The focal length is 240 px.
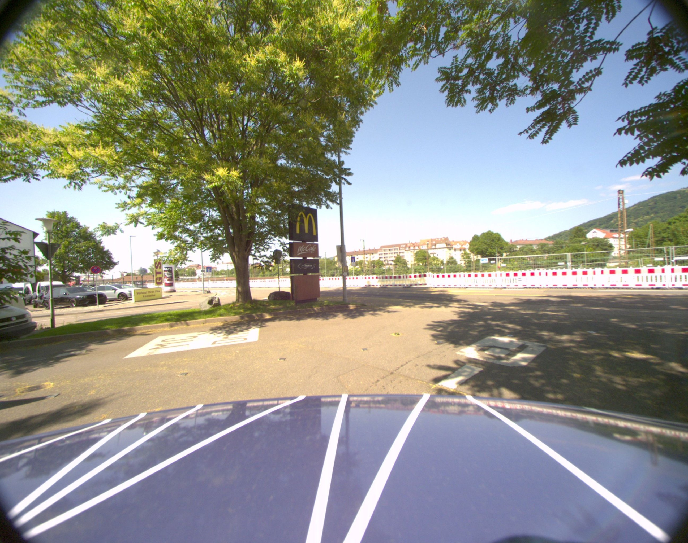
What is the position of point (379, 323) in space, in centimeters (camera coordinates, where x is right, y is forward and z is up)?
(105, 732, -149)

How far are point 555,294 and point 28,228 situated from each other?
79875 mm

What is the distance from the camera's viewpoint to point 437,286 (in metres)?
17.7

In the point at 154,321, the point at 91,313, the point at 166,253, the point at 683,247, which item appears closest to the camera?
the point at 154,321

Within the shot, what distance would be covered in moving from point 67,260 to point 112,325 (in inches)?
2642

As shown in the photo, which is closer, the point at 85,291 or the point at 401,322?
the point at 401,322

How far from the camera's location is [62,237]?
160ft

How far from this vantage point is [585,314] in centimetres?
753

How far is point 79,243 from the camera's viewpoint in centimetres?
4989

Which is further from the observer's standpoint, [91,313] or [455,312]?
[91,313]

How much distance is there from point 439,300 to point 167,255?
44.1 feet

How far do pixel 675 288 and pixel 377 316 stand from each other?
1406 cm

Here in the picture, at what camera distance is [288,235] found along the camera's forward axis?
1041 centimetres

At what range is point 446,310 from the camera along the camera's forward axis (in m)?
9.17

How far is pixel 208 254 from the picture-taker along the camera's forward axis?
12242 millimetres

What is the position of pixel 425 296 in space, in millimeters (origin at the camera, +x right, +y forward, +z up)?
(4933, 14777, -1335)

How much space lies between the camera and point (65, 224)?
50.4 m

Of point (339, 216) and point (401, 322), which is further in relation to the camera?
point (339, 216)

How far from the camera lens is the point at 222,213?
369 inches

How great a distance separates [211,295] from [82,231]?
5217cm

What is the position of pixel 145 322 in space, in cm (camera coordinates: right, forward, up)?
(-700, 843, -168)

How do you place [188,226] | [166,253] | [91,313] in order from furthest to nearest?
1. [91,313]
2. [166,253]
3. [188,226]

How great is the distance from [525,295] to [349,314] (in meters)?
10.0
